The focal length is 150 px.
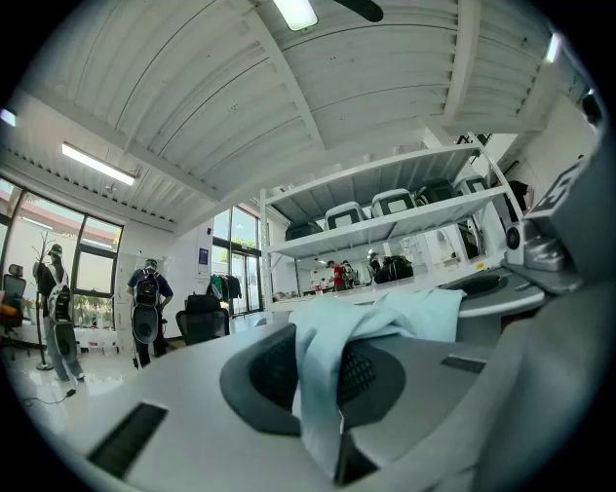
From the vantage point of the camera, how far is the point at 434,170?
995mm

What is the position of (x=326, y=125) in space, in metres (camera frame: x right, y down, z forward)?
(0.227, -1.490, 1.491)

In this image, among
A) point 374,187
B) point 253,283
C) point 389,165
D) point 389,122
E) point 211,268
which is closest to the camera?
point 389,165

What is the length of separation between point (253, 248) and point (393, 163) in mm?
6089

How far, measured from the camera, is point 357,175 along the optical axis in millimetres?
1041

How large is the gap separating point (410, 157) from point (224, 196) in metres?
2.59

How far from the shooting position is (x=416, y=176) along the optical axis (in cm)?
109.0

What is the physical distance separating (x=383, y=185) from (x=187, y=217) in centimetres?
364.7

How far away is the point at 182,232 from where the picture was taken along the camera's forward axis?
112.51 inches

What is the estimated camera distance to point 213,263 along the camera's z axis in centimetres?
409.1

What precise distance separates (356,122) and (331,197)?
1194mm

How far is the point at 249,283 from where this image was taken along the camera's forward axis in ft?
17.80

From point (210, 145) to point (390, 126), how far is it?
2389 mm

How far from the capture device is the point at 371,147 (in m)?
1.56

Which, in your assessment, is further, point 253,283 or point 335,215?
point 253,283

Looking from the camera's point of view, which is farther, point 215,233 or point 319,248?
point 215,233

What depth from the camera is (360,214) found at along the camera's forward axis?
1004 millimetres

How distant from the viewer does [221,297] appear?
3.67 meters

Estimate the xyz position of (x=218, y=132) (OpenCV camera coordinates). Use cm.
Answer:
(-106.0, -134.6, 131.4)

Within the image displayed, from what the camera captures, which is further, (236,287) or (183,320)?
(236,287)

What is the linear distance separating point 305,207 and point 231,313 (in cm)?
459.8

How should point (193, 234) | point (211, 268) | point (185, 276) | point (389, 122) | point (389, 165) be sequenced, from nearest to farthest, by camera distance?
point (389, 165) < point (389, 122) < point (185, 276) < point (193, 234) < point (211, 268)

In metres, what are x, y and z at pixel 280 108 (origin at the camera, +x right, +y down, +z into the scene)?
(-0.296, -1.486, 1.212)
